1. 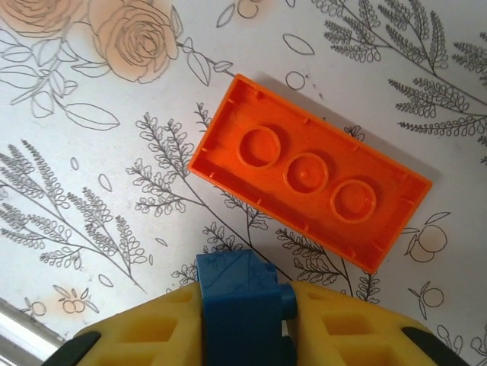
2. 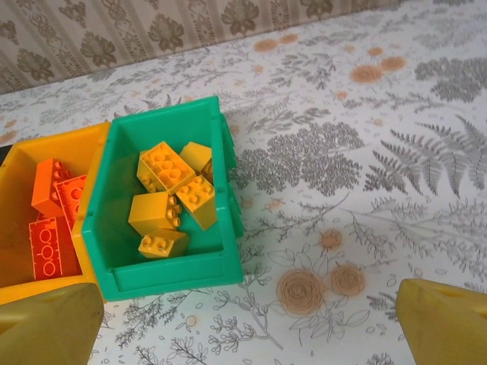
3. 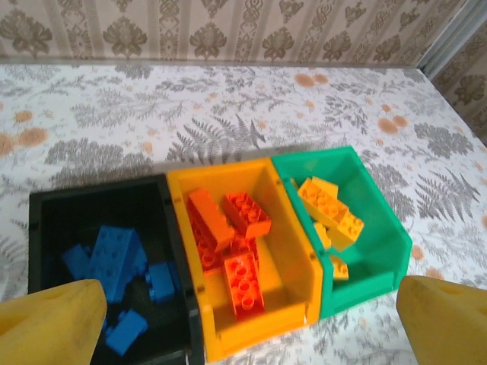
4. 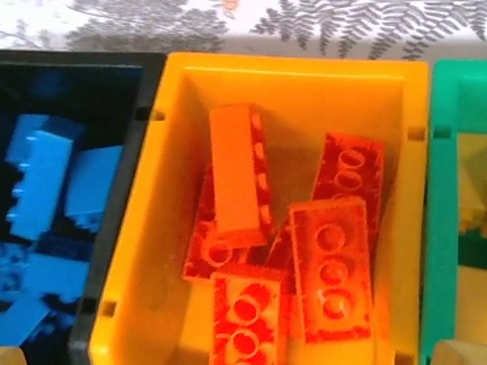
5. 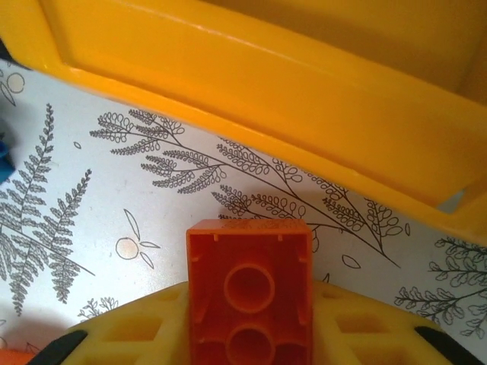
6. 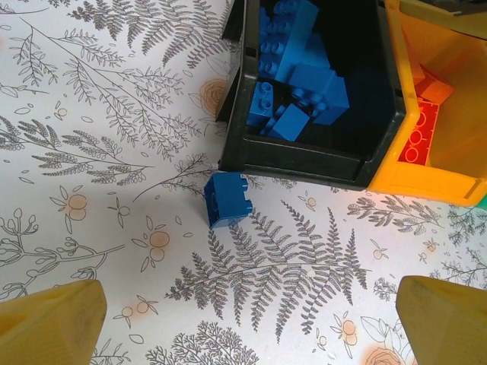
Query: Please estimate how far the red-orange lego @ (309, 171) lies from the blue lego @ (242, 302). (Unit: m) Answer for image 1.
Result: 0.042m.
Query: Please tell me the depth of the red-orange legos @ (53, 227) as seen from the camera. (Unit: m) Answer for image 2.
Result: 0.294m.
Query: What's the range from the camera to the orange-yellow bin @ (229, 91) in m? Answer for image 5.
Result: 0.059m.
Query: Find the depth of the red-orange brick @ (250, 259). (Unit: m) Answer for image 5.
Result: 0.077m.
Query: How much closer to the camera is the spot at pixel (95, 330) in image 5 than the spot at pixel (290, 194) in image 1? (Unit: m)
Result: 0.026m.
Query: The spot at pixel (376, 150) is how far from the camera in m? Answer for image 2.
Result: 0.323m.
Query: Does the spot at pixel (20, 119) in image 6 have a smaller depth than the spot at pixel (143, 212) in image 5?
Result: No.
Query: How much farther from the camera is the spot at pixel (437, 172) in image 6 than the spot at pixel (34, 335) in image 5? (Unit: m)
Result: 0.134m.
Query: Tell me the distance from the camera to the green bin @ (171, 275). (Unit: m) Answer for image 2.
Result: 0.243m.
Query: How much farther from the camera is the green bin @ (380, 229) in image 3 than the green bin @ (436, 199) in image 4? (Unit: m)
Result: 0.159m.
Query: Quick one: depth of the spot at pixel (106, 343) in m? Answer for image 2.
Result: 0.259m.
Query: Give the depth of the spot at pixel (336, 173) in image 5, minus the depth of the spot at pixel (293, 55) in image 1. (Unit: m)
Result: -0.032m.
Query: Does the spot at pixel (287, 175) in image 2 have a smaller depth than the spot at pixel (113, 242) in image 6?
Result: No.
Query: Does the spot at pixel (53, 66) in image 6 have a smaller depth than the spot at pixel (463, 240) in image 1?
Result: No.
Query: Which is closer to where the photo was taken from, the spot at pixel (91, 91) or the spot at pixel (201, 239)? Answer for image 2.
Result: The spot at pixel (201, 239).
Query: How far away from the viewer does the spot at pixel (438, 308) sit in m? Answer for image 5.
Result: 0.091m.
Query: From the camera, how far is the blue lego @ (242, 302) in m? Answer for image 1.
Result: 0.078m.
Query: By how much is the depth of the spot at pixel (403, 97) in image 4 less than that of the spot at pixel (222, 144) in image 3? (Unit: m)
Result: 0.228m.
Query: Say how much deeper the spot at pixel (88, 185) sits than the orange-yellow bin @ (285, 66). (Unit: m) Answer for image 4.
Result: 0.049m.
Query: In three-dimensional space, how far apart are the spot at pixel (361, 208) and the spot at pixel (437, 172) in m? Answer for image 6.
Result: 0.067m.
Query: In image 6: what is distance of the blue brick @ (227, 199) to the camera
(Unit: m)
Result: 0.193m.
